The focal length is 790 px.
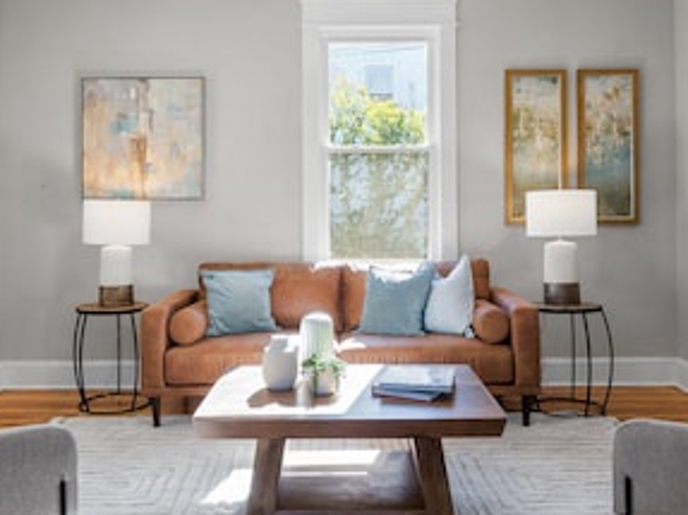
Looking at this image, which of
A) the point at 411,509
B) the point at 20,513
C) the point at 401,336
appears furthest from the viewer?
the point at 401,336

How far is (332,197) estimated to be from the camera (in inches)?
204

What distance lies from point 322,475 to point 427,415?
2.62ft

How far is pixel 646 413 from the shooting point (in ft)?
14.8

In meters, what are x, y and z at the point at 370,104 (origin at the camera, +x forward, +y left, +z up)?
(5.16, -0.17, 1.02)

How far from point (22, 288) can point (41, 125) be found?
1.07 m

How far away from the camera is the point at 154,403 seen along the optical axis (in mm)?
4287

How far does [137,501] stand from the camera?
323 cm

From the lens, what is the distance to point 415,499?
3.06 metres

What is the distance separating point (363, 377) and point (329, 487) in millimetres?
443

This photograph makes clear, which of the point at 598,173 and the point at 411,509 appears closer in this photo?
the point at 411,509

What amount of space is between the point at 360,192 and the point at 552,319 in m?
1.48

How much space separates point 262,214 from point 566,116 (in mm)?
2064

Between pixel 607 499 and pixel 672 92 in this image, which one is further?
pixel 672 92

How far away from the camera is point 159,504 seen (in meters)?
3.20

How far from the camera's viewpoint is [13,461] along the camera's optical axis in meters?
2.14

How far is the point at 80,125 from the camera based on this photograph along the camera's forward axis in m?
5.07

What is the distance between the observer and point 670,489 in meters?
2.24

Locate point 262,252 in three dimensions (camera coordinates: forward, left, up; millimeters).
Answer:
(5151, 531, 40)

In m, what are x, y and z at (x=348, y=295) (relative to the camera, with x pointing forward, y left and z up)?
(4.84, -0.03, -0.22)

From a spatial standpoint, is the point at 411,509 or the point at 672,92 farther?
the point at 672,92

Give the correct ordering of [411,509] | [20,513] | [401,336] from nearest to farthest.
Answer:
1. [20,513]
2. [411,509]
3. [401,336]

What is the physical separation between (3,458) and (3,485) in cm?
7
